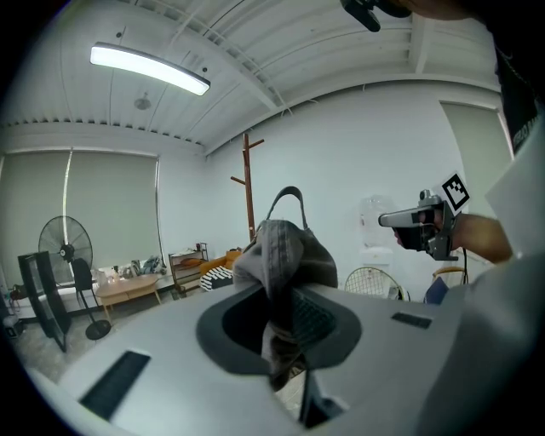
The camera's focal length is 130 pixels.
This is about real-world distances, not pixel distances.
Q: So how far is the spot at pixel <350, 197> from the spot at pixel <183, 256>? Reply in plain English.
A: Just about 2.75 metres.
Q: So how far is the spot at pixel <210, 133> from the spot at pixel <213, 146>? Reply in plain English.
A: Just about 0.27 metres.
Q: So how far is the spot at pixel <372, 140> from the spot at pixel <226, 247>? Reply in plain English.
A: Just about 2.82 metres.
Q: How much extra depth does the spot at pixel <210, 133> have over the spot at pixel <372, 140>? Reply in plain English.
A: Roughly 1.00 metres.
